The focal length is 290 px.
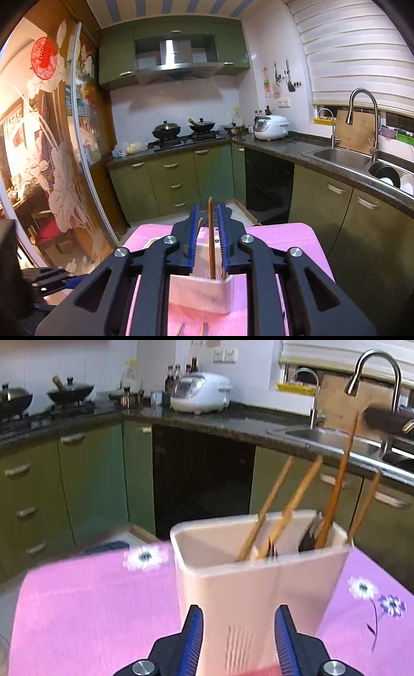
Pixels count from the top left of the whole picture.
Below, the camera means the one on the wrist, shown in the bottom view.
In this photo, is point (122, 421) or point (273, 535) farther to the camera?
point (122, 421)

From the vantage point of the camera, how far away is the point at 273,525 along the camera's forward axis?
25.0 centimetres

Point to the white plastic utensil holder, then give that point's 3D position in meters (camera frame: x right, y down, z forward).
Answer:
[259, 593], at (0.038, 0.063, 0.203)

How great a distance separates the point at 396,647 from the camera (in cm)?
27.9

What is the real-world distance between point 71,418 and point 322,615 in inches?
60.60

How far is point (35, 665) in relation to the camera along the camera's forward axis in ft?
0.835

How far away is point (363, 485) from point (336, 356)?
0.889 m

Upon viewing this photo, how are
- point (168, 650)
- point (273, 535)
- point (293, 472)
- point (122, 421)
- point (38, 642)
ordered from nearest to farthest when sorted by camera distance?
point (168, 650)
point (273, 535)
point (38, 642)
point (293, 472)
point (122, 421)

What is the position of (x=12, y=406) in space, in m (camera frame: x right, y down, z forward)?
(-0.997, -0.546, 1.157)

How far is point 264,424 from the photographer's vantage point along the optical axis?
4.022ft

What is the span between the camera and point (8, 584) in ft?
4.120

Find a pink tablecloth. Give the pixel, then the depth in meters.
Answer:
(91,621), 0.325 meters

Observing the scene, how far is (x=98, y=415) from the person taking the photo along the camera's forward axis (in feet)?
4.732

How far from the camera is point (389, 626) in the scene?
0.313 m

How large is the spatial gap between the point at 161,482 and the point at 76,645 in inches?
47.92

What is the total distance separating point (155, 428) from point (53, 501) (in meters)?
0.657

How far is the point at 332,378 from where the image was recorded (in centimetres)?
126.0

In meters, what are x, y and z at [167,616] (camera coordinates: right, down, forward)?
(-0.052, 0.134, 0.343)

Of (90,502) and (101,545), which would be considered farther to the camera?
(101,545)
